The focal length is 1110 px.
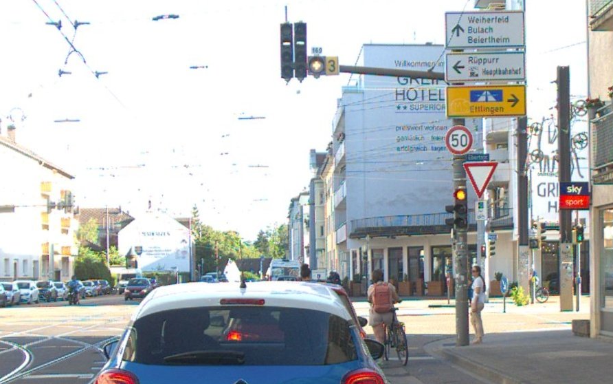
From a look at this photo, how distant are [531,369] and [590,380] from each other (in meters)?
1.96

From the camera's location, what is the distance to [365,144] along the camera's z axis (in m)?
74.3

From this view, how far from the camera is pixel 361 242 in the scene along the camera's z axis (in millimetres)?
74055

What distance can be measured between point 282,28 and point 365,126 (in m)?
51.5

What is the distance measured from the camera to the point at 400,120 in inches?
2932

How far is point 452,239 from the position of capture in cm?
6896

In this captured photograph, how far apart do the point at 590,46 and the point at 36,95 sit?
34.1 m

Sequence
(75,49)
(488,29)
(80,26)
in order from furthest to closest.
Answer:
(488,29)
(75,49)
(80,26)

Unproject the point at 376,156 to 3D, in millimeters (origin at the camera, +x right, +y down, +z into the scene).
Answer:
(4672, -2245, 74219)

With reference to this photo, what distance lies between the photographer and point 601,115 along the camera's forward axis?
2066 centimetres

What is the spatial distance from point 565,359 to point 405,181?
187ft

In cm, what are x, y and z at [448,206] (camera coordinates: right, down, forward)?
(954, 94, 7427)

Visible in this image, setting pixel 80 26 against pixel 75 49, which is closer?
pixel 80 26

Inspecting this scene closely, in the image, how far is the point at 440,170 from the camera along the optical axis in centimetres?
7444

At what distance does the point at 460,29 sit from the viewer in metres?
23.4

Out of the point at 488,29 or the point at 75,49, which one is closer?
the point at 75,49

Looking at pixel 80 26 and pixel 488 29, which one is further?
pixel 488 29

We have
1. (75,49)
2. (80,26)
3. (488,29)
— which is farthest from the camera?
(488,29)

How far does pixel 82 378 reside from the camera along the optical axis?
16783 millimetres

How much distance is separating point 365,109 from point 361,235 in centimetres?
834

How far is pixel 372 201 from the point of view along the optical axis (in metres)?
74.0

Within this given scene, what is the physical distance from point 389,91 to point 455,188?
298 inches

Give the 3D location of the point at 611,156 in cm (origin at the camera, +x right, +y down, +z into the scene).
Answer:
(553, -62, 1998)
